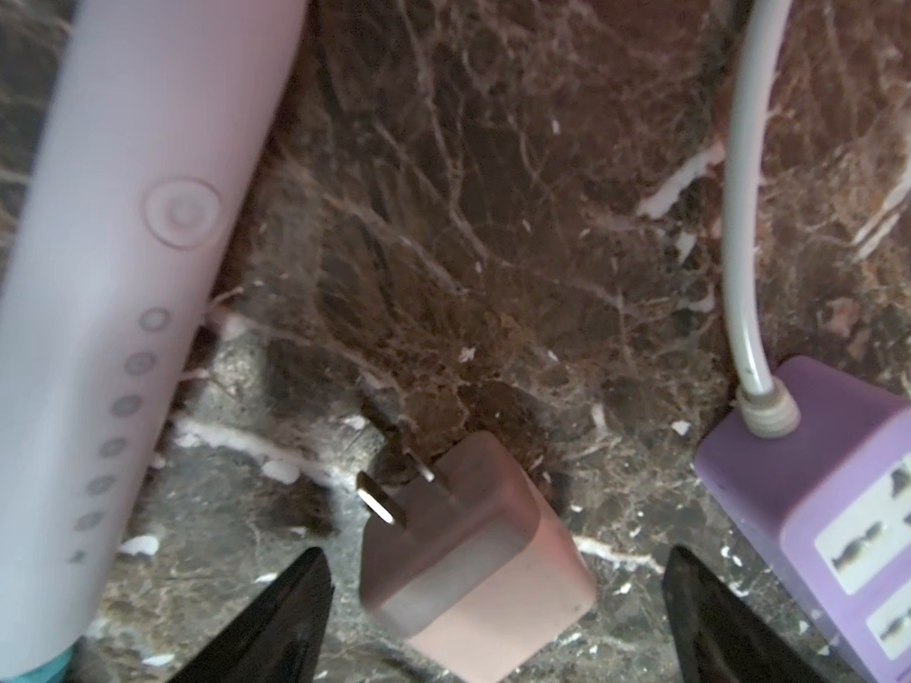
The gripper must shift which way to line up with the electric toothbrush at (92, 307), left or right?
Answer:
Left.
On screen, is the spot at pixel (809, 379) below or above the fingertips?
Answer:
Above.
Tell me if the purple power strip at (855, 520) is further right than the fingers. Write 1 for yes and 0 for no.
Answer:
1
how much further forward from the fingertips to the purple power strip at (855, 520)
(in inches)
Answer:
0.4 in.
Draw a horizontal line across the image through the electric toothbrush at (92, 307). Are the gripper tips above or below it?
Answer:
Below.
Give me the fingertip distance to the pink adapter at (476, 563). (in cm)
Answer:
1.4 cm.
